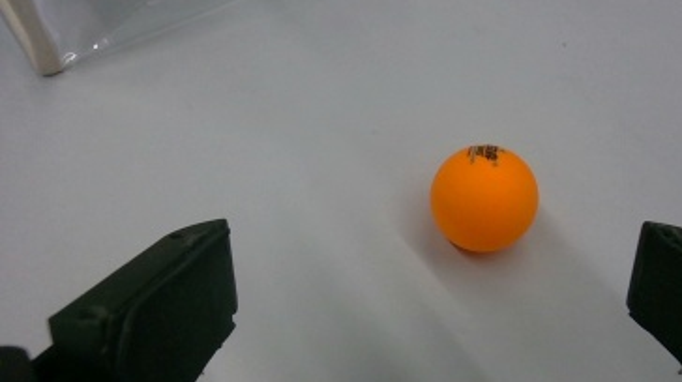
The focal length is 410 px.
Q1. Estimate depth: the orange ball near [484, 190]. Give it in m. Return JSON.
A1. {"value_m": 0.136}

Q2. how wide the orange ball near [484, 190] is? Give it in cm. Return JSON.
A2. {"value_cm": 3.8}

